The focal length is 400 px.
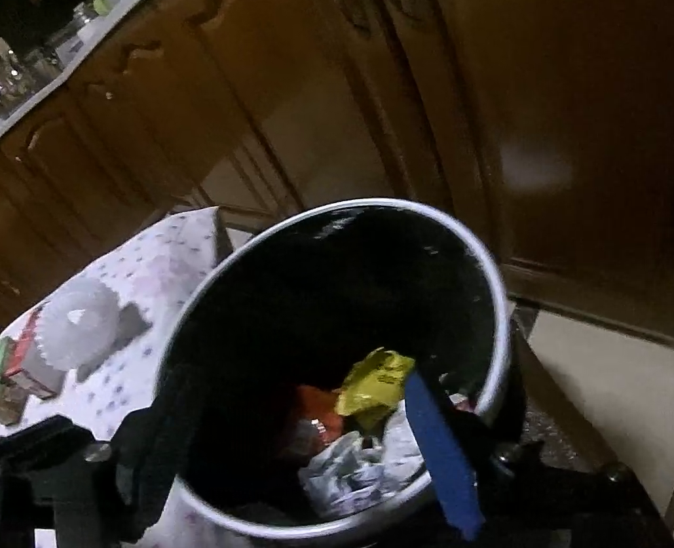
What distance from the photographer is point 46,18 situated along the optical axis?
1394 millimetres

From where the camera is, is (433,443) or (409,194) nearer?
(433,443)

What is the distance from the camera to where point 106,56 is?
837 millimetres

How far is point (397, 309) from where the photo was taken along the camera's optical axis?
0.299 m

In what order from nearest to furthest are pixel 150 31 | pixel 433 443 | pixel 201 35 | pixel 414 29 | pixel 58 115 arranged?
pixel 433 443, pixel 414 29, pixel 201 35, pixel 150 31, pixel 58 115

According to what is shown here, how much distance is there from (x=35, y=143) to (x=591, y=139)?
163.2cm

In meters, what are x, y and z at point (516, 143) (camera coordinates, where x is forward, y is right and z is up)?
(0.458, 0.231, 0.163)

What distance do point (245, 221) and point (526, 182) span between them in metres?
0.851

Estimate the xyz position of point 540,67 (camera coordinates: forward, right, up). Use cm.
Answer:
(35.6, 22.7, 22.1)

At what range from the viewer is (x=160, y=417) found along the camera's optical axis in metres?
0.088

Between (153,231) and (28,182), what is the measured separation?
3.985 ft

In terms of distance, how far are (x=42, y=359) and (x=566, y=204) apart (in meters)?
0.632

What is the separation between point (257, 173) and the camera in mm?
900

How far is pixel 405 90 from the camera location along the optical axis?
491 mm

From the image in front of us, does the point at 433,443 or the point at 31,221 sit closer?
the point at 433,443

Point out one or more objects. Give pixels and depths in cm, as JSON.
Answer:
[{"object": "orange wrapper", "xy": [316, 409], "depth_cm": 29.5}, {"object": "yellow wrapper", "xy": [375, 383], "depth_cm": 30.9}]

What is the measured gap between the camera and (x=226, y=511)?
0.516 ft

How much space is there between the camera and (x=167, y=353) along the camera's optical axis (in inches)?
9.17
